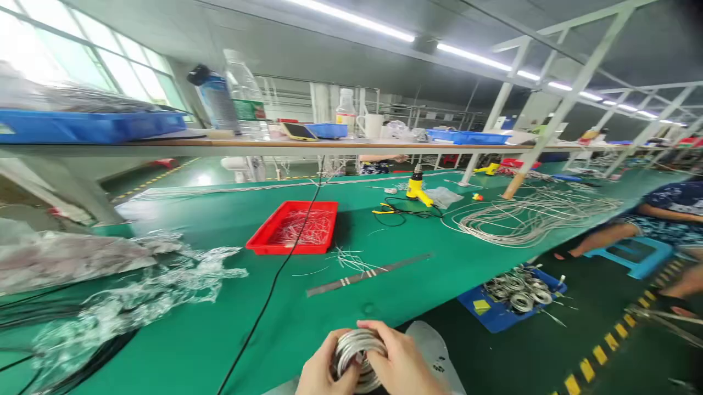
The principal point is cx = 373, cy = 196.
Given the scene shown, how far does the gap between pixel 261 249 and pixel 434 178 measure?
140.6 cm

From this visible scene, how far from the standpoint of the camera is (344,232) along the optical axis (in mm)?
736

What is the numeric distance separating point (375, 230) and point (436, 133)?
0.671 metres

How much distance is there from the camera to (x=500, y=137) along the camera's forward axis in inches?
33.24

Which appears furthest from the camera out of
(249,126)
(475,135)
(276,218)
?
(475,135)

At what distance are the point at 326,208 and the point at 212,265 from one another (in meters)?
0.452

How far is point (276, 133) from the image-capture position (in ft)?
1.565

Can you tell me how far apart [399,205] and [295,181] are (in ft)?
2.820

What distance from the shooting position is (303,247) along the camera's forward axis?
0.584 meters

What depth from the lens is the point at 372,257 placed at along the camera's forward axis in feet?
1.934

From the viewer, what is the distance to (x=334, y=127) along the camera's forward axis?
0.556 meters

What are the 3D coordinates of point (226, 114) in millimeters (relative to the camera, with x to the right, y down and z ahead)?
(-380, -281, 458)

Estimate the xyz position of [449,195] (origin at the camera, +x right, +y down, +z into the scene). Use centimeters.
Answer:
(51.1, -0.5, 117.3)

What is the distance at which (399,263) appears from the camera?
0.562 meters

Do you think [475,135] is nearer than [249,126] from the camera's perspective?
No

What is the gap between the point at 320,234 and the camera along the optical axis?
27.18 inches

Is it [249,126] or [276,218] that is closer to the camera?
[249,126]

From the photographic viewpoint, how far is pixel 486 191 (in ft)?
4.452

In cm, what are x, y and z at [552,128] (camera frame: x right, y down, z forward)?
(93.0, -46.1, 91.0)

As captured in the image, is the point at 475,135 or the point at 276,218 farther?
the point at 475,135

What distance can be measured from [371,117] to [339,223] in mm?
630

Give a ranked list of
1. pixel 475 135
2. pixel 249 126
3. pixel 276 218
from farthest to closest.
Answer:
pixel 475 135 > pixel 276 218 > pixel 249 126

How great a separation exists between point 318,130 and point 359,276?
0.616 metres
